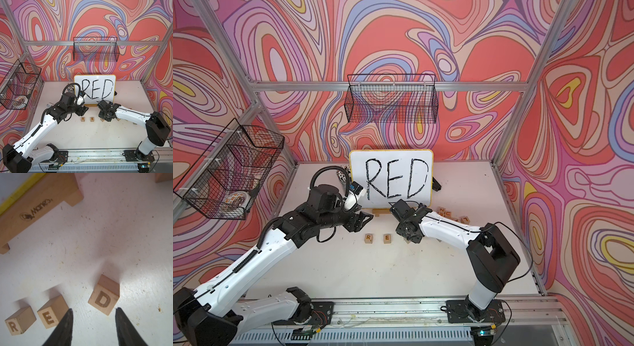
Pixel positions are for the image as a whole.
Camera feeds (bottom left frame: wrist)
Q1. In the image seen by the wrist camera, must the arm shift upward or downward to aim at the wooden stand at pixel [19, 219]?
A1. up

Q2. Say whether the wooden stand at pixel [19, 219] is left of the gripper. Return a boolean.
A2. true

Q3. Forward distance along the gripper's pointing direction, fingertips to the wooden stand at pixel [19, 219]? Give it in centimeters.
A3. 4.4

